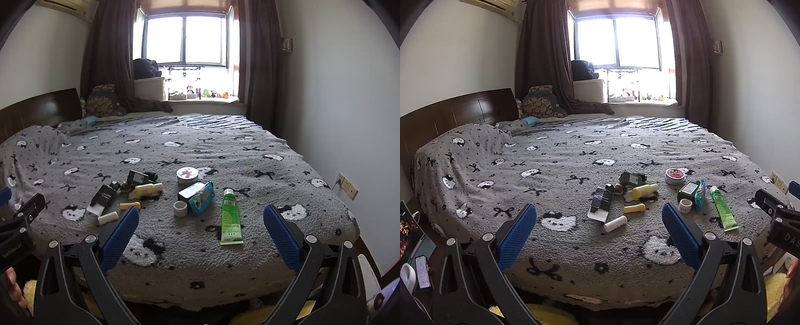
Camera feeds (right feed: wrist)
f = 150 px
> distance from camera to the white tube at pixel (x=615, y=222)?
approximately 12.7 in
> Compute the depth of the torn black carton at pixel (x=602, y=202) in camera coordinates.
approximately 14.3 in
> Of the point at (x=592, y=285) and the bed at pixel (x=554, y=159), which one is farther from the camera?
the bed at pixel (x=554, y=159)
> the depth at the point at (x=522, y=252)?
approximately 10.6 in
> Work out how far the white tube at pixel (x=615, y=222) is from the bed at pixel (x=554, y=159).
approximately 18.5 in
